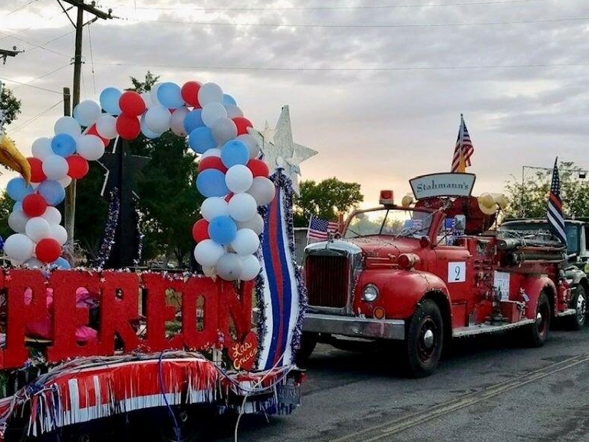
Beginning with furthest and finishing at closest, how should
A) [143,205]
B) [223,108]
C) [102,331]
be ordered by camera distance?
[143,205] > [223,108] > [102,331]

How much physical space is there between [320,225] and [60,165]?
10812mm

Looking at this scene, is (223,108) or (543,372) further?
(543,372)

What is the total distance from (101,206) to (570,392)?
23.8 metres

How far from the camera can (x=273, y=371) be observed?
6.13 meters

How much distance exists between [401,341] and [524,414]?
7.13ft

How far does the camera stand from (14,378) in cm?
435

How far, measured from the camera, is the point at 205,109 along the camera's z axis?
5.76 metres

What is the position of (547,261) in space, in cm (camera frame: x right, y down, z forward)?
(459, 74, 1310)

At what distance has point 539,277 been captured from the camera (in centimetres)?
1285

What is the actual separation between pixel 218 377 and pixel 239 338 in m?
0.53

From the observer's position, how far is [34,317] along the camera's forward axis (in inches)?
174

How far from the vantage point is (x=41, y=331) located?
4.62 m

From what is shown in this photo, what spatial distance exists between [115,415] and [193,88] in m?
2.80

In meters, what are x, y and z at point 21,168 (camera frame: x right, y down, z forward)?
(-2.20, -0.42, 5.64)

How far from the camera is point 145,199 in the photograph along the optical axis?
106ft

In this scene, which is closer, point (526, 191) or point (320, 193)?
point (526, 191)

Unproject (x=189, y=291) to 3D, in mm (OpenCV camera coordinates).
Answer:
(-821, 552, 5458)

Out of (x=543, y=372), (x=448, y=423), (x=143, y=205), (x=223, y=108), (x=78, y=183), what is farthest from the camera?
(x=143, y=205)

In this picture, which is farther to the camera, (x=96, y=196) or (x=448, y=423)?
(x=96, y=196)

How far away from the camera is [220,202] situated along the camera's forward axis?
5.59m

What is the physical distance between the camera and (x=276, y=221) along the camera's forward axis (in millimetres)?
6237

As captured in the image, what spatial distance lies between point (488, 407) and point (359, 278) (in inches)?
99.7
